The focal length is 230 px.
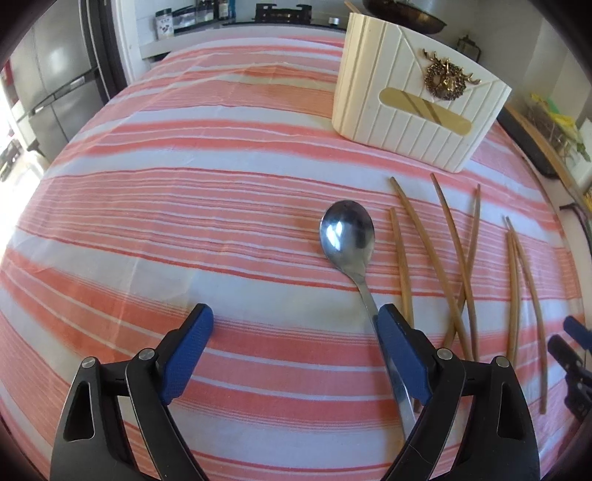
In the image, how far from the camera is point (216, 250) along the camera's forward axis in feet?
0.439

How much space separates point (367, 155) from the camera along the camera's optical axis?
189 millimetres

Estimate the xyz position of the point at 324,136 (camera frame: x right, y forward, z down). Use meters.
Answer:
(0.029, 0.198, -0.102)

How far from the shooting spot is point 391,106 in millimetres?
157

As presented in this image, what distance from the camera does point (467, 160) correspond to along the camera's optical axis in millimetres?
180

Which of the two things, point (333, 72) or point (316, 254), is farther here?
point (333, 72)

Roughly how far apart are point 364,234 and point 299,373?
8.5 cm

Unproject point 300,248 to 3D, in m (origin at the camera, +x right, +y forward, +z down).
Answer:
(0.004, 0.139, 0.002)

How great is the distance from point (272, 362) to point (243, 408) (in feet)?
0.099

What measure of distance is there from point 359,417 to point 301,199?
0.467 feet

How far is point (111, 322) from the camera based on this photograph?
104 mm

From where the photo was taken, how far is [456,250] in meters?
0.148

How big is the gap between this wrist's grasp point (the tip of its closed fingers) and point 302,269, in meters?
0.021

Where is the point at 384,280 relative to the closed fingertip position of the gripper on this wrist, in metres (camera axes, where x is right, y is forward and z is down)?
(0.056, 0.002, -0.013)

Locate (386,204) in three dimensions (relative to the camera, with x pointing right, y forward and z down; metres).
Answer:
(0.070, 0.162, -0.031)

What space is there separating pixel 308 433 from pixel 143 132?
0.995 ft

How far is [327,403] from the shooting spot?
96 millimetres

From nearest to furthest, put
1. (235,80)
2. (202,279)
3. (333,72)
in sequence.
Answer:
(202,279)
(235,80)
(333,72)

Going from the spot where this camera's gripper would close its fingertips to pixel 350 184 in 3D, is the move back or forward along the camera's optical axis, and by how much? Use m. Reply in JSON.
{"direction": "forward", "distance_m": 0.039}

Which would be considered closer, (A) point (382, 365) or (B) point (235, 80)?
(A) point (382, 365)

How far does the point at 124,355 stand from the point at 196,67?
0.461m

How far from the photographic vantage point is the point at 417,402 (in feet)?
0.308

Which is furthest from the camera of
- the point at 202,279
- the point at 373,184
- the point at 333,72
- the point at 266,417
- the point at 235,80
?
the point at 333,72

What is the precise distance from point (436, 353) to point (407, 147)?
190 mm

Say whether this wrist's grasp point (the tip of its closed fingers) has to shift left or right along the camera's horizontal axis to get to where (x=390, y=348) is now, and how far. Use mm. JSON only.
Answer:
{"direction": "right", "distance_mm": 46}

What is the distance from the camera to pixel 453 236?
6.03 inches

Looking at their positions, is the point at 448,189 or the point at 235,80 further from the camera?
the point at 235,80
